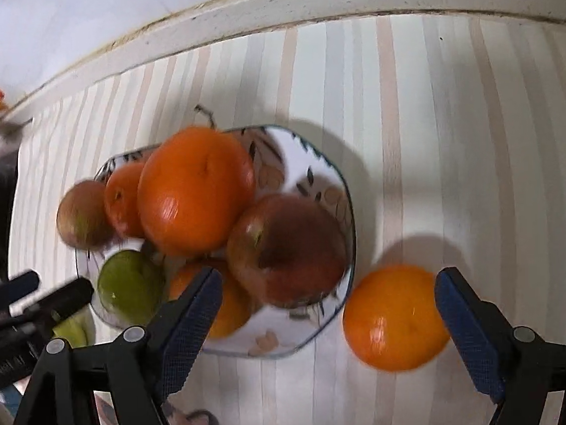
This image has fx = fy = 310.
Prompt: Which border of the image, left or right, is farther from the green fruit located at <131, 281>? Format: JSON
Response: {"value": "right"}

Prompt: In a horizontally flipped copy of this image, which side of the green fruit located at <131, 281> would the orange located at <394, 329> be on, right or left? Format: JSON
Response: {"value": "left"}

Prompt: If the brown apple is tapped gently on its left side as the camera sees it, so it shifts a bit, are the orange located at <394, 329> and the brown apple closer together or further apart afterwards? Format: JSON
Response: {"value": "closer together"}

